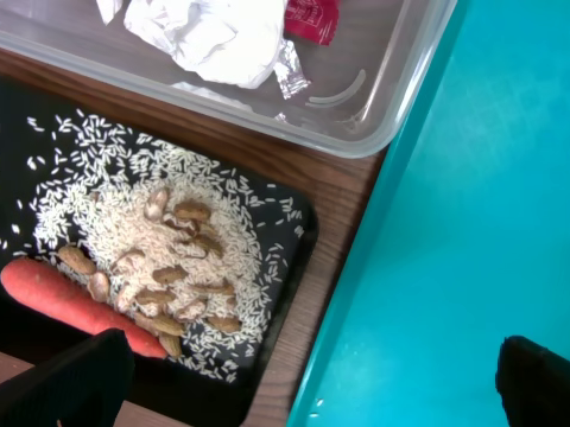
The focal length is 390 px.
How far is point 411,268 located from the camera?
0.265m

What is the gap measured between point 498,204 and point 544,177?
0.109ft

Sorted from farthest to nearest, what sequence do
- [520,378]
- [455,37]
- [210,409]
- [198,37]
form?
[210,409] → [455,37] → [198,37] → [520,378]

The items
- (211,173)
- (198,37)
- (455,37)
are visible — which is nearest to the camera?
(198,37)

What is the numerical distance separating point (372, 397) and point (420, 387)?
0.126 ft

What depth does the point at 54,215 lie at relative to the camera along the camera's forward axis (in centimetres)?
30.1

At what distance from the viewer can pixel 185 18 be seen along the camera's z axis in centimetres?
19.9

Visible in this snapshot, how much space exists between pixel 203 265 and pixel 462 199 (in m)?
0.184

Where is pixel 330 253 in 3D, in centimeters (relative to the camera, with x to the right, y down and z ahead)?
(3.3, 2.8, 27.4)

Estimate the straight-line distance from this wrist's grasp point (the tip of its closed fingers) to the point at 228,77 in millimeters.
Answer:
180

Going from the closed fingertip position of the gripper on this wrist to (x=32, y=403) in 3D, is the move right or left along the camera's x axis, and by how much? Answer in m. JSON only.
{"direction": "left", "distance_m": 0.049}

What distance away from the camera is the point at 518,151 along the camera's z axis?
0.775 feet

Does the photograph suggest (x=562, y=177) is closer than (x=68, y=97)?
Yes

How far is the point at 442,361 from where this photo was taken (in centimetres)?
27.6

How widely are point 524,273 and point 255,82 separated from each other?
219mm

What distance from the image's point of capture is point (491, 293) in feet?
0.850

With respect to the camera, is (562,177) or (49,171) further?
(49,171)

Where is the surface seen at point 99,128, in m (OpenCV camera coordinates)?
(-0.129, -0.059, 0.280)

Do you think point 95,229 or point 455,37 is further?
point 95,229

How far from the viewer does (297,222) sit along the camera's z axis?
0.271 m

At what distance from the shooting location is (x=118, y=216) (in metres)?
0.289

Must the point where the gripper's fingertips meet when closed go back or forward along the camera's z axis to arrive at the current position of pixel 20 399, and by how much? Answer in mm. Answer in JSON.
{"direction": "back", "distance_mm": 30}

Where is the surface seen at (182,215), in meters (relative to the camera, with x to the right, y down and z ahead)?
(-0.070, 0.001, 0.274)

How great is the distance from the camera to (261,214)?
273 mm

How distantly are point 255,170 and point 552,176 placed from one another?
19.7cm

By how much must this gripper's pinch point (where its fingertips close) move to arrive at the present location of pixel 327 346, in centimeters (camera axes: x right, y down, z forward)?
(2.5, 6.7, 19.4)

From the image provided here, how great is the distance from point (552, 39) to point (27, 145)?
359 millimetres
